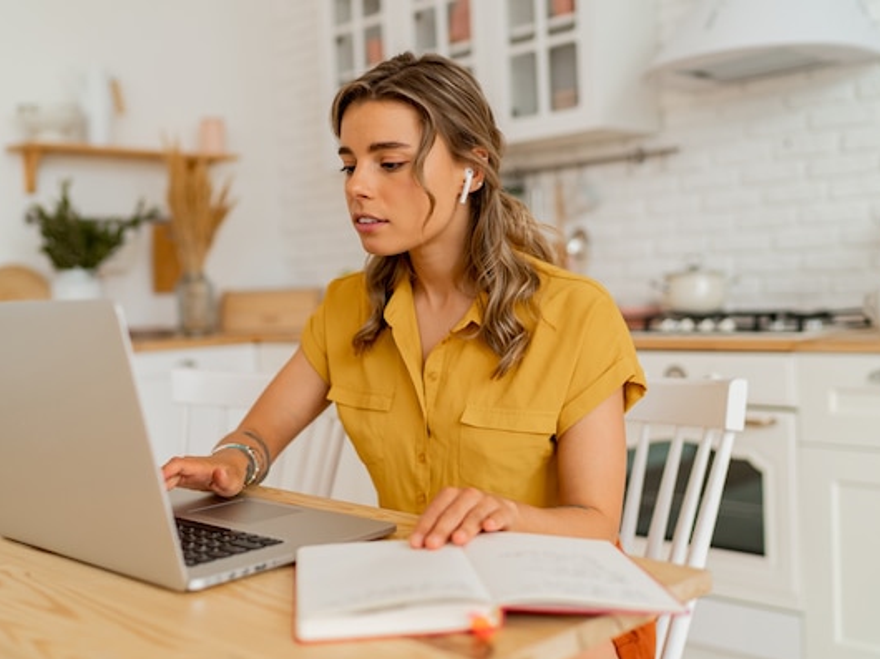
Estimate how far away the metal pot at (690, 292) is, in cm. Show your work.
Opposite edges: (662, 289), (727, 289)
Actual size ≈ 19.2 cm
Size in pixels = 727 - 662 = 65 px
Focal length ≈ 1040 px
Depth = focal length * actual size / size in pixels = 1040 * 19.2 / 65 = 307.2 cm
